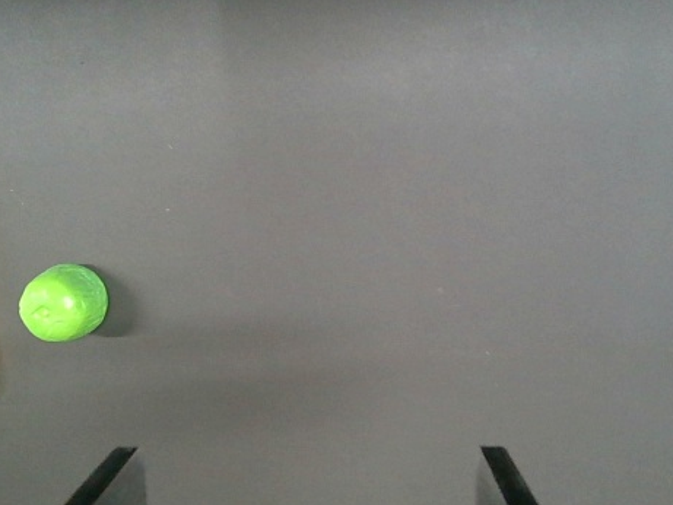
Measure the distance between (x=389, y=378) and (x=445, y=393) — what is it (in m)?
0.06

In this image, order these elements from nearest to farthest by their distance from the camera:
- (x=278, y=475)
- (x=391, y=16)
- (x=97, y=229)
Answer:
(x=391, y=16), (x=97, y=229), (x=278, y=475)

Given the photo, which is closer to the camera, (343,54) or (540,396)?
(343,54)

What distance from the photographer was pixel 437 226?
57.4 centimetres

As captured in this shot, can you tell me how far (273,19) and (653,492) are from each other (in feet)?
2.12

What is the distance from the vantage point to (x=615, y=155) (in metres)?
0.56

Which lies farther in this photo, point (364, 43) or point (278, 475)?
point (278, 475)

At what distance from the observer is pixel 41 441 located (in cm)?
63.2

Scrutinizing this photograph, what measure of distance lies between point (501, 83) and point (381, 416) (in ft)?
1.20

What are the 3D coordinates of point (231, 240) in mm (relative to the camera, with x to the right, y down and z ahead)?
(-108, -13, 584)

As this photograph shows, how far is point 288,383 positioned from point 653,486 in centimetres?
42.2

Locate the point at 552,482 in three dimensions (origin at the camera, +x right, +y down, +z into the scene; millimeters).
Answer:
(241, 256, 619)

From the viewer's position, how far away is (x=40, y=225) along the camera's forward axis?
58.9 cm

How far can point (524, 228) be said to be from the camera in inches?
22.50

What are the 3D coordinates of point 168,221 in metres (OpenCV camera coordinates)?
(-0.173, -0.032, 0.583)

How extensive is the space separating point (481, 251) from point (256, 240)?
23.1 cm

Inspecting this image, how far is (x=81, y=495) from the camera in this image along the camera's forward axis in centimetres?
12.3

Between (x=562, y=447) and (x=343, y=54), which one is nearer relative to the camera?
(x=343, y=54)

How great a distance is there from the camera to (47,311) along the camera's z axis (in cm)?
53.5

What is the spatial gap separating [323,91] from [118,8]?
0.697ft

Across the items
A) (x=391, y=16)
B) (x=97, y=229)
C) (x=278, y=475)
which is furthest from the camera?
(x=278, y=475)

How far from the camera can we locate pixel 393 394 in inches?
23.92

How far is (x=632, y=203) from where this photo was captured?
0.56 metres
